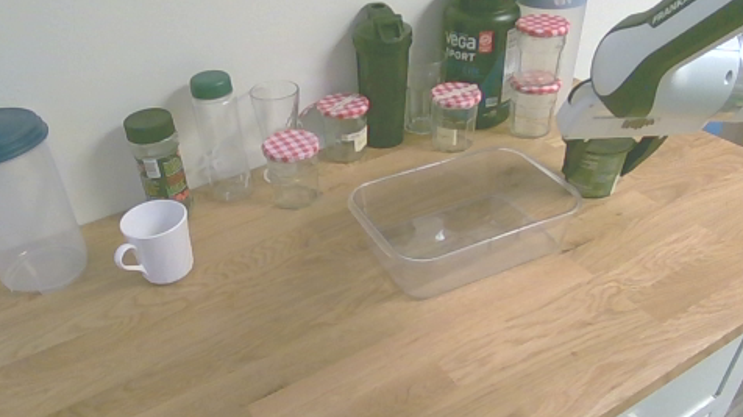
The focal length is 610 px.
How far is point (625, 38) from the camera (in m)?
0.59
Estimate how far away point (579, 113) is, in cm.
75.6
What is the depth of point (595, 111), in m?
0.76
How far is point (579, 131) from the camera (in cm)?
78.5
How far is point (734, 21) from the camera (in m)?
0.47
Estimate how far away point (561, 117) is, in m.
0.78
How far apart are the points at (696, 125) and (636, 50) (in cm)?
29.7
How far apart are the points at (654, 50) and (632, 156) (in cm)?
35.4
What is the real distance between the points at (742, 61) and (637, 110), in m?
0.10
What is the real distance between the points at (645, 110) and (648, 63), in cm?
5.9
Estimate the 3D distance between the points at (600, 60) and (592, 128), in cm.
18.2
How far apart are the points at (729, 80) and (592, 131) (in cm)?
21.3
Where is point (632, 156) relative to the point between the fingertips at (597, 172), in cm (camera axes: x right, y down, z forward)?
4.1, -2.0, -2.3
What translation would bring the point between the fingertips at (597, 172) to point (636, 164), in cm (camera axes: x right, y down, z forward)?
4.5, -0.9, -2.5
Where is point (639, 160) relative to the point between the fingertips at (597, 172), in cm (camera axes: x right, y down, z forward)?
4.5, -1.4, -3.4
